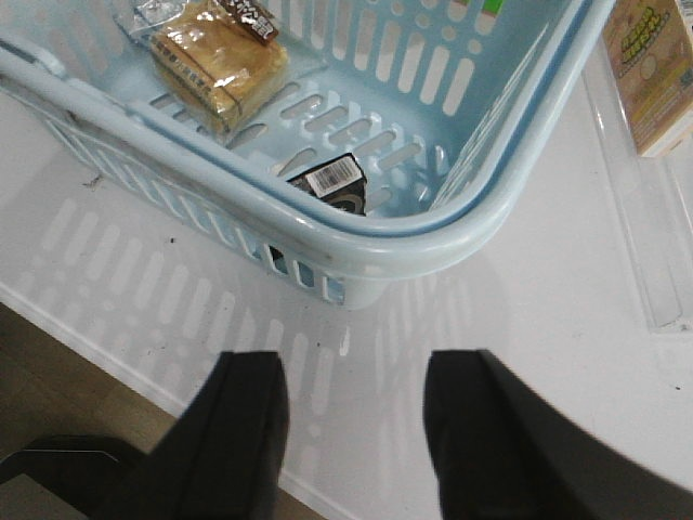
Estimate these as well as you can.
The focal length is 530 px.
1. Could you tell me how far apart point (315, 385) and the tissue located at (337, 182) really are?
Around 13.1cm
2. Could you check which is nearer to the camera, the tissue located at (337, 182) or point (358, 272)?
Point (358, 272)
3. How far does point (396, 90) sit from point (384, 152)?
Around 4.8cm
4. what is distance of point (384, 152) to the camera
Around 41.1cm
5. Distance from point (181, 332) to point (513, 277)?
Around 23.4cm
